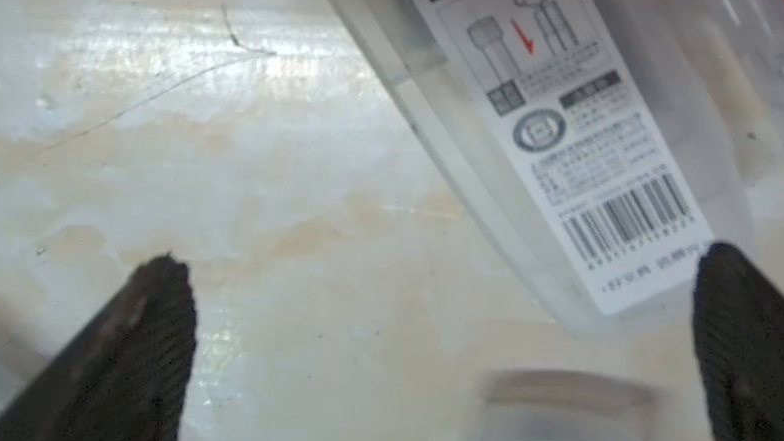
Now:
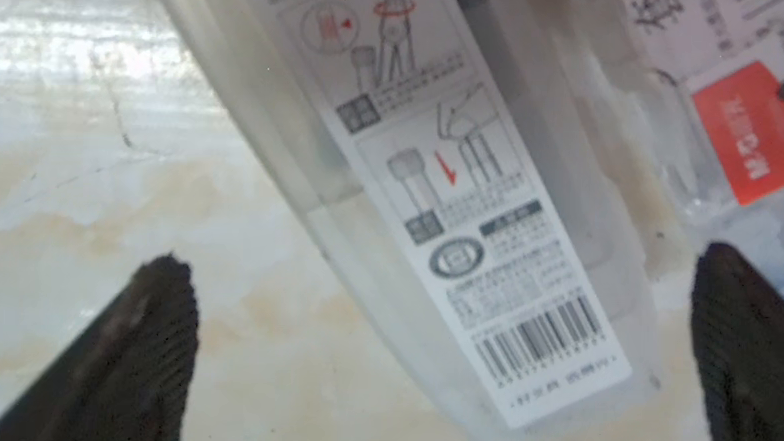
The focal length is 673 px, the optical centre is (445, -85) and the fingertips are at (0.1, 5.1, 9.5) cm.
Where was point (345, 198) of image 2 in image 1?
[430, 68]
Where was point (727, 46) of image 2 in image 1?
out of view
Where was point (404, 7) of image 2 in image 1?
out of view
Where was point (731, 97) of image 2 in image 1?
out of view
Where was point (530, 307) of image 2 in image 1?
[615, 184]
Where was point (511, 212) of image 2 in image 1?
[589, 83]
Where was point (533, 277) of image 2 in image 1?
[616, 152]
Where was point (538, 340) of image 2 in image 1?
[625, 220]
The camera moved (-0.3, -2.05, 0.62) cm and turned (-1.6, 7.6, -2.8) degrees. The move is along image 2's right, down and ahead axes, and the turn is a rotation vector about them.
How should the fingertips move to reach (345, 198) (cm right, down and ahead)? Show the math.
Match in image 1: (430, 68)
Lens distortion: small
Corrected for the turn = (430, 68) rotated by (1.6, -7.6, 2.8) degrees = (333, 47)
Parallax in y = 47 - 198 = -151 px
Pixels from centre = 47 - (-85) = 132 px
Depth = (focal length · move down - pixels from centre · move ahead) / parallax = (673 · (-2.05) - 132 · 0.62) / (-151) = (-1379.65 - 81.84) / (-151) = -1461.49 / (-151) = 9.7 cm
Right of the camera ≈ -1.4 cm
Down from the camera ≈ 3.8 cm
Offset = (right, down, depth) - fingertips = (-1.4, 3.8, 9.7) - (0.1, 5.1, 9.5) = (-1.5, -1.3, 0.2) cm
Would the fingertips close on that exact spot? maybe
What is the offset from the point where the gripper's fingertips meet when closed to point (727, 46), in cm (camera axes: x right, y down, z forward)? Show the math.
Match in image 1: out of view, so can't triangulate
Estimated depth ≈ 10.4 cm
Right of the camera = (x - centre x) · depth / focal length = (727 - 445) · 10.4 / 673 = 4.4 cm
Down from the camera = (y - centre y) · depth / focal length = (46 - (-85)) · 10.4 / 673 = 2.0 cm
Offset = (right, down, depth) - fingertips = (4.4, 2.0, 10.4) - (0.1, 5.1, 9.5) = (4.3, -3.1, 0.9) cm
Would the fingertips close on that exact spot? no
